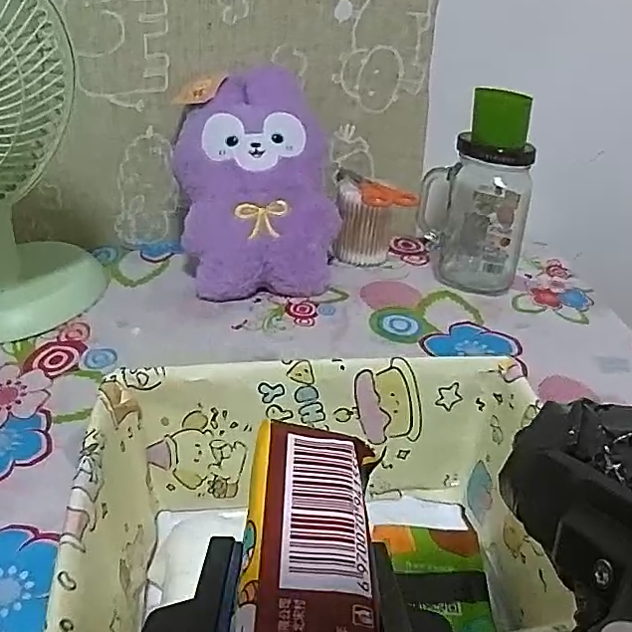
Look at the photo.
If the robot must push one through a tight opening, which is the riskier choice, the brown tissue pack or the purple plush toy? Format: JSON
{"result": "the purple plush toy"}
Suppose the robot's fingers can barely span the purple plush toy. Would they span the brown tissue pack? Format: JSON
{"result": "yes"}
Relative to the purple plush toy, does the brown tissue pack belong to the foreground or the background of the shot? Format: JSON
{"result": "the foreground"}
If the purple plush toy is ranked as less distant from the camera than the brown tissue pack, is that ranking wrong or correct? Format: JSON
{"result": "wrong"}
Suppose a robot must pull the yellow cartoon-print fabric bin near (126,460), not push it, so it lines up with the image centre. Which side of the yellow cartoon-print fabric bin near (126,460) should the gripper hold, left or right? Format: JSON
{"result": "right"}
